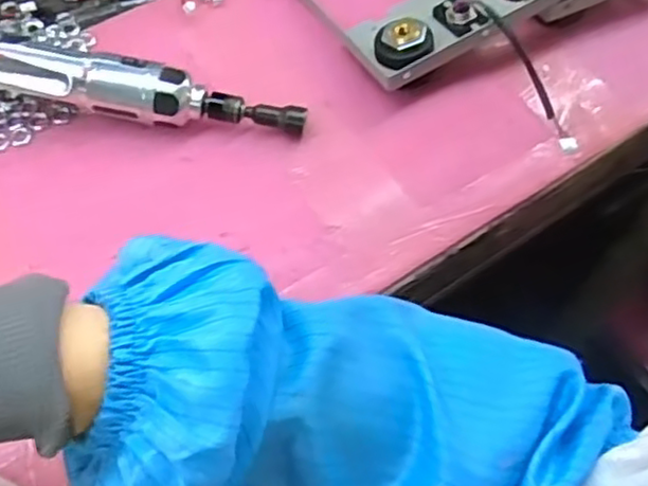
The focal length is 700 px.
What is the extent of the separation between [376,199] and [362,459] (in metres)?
0.216

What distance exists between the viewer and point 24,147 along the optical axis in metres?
0.446

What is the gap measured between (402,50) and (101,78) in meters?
0.192

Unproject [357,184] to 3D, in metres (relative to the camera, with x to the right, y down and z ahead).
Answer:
(0.020, -0.037, 0.441)

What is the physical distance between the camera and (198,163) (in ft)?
1.456

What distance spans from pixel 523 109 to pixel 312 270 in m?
0.182

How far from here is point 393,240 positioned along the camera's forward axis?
42.8 cm

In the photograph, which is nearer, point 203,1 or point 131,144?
point 131,144

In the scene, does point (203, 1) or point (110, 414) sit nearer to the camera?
point (110, 414)

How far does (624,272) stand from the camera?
778mm

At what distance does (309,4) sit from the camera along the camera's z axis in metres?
0.499

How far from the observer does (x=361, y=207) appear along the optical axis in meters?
0.434

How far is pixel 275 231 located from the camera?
1.382 ft

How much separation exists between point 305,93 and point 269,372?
0.276 metres

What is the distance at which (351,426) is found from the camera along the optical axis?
0.806 feet

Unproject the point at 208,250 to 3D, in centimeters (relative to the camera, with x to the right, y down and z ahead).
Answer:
(-4.4, 0.3, 26.2)

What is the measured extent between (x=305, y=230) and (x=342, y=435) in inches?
7.64

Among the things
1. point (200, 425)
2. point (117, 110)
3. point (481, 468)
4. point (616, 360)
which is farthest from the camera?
point (616, 360)

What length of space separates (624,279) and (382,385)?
61.0 centimetres

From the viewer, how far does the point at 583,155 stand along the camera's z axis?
0.462m

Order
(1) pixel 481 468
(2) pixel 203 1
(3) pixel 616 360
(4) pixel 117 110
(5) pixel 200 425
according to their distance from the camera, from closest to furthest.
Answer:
(5) pixel 200 425, (1) pixel 481 468, (4) pixel 117 110, (2) pixel 203 1, (3) pixel 616 360

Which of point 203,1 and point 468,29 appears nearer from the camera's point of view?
point 468,29

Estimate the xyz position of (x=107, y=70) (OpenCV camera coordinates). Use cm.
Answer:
(-13.5, -10.8, 42.5)
